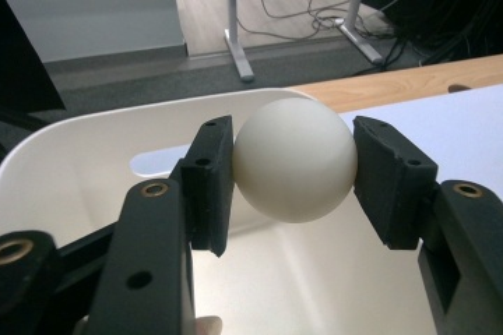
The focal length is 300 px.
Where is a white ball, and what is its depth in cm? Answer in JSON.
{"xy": [295, 147], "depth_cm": 10.1}
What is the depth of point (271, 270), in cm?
26.9
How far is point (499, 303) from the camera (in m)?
0.049
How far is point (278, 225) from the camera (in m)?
0.297
